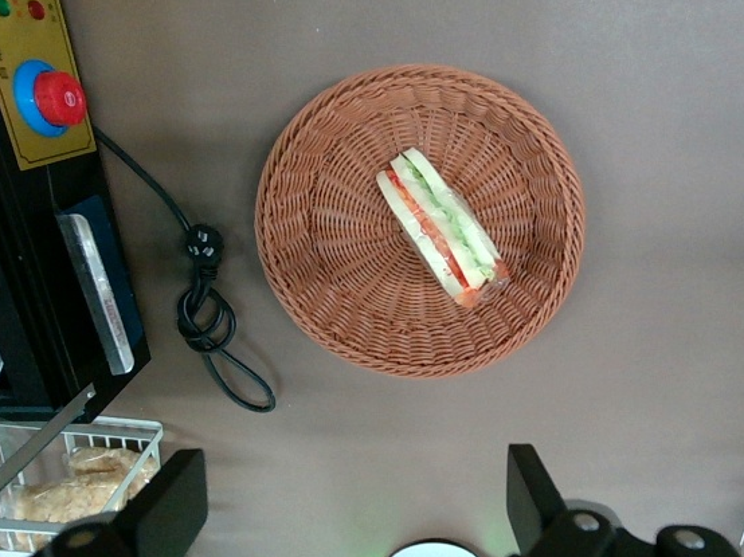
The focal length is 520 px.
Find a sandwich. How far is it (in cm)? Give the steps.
Location: (457, 248)
Edges: (415, 245), (468, 207)
Size in pixels = sqrt((468 - 415)^2 + (245 - 207)^2) = 65 px
True size: about 5.3 cm
Distance = focal length * true size / size in pixels = 520 * 5.3 / 65 = 42.4 cm
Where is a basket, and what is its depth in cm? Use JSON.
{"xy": [347, 274], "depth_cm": 52.7}
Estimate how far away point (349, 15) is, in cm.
44.7
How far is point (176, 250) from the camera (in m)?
0.53
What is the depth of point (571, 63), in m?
0.46
